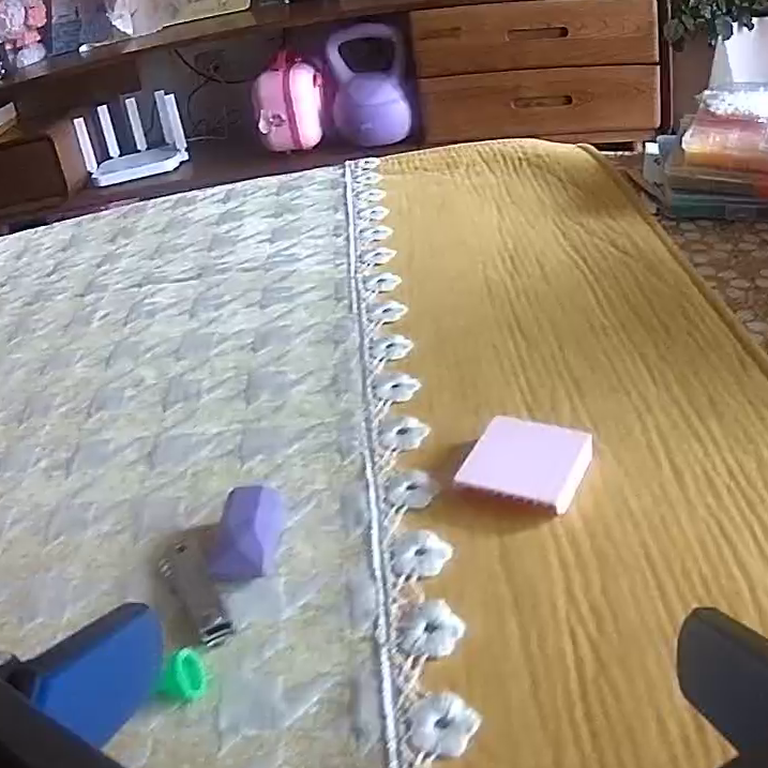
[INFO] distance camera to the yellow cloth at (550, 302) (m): 0.41
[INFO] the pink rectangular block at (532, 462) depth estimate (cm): 29
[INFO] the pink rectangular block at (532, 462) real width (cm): 4
